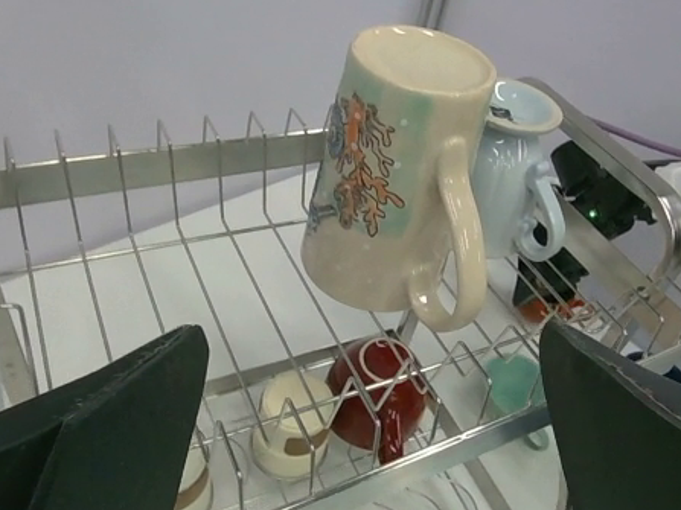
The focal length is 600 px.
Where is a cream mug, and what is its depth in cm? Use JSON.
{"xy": [392, 207], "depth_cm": 30.4}
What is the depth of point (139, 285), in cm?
76.6
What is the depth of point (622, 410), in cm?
10.0
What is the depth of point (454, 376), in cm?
75.6
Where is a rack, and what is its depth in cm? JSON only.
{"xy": [57, 321], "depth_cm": 70.3}
